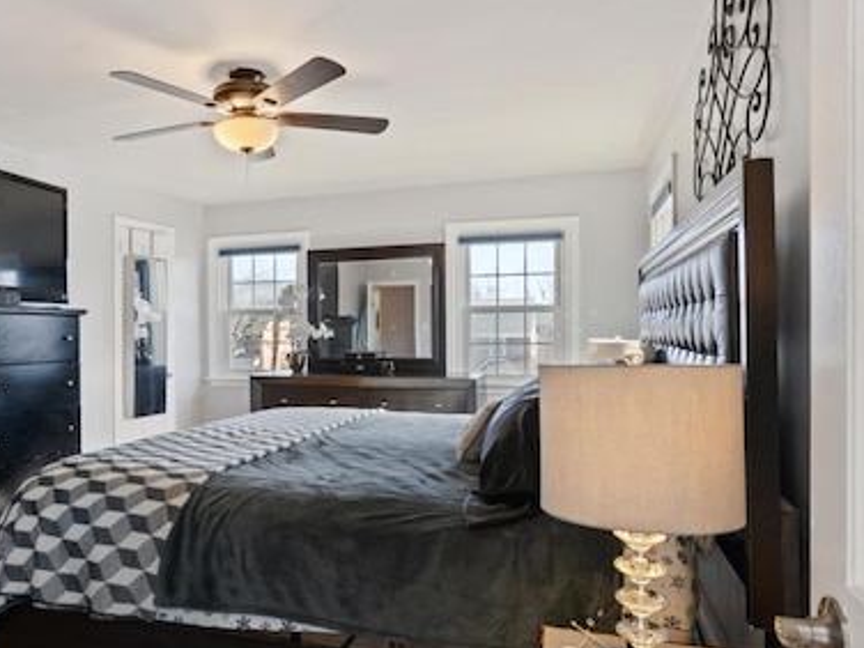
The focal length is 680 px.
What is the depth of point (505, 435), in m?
1.859
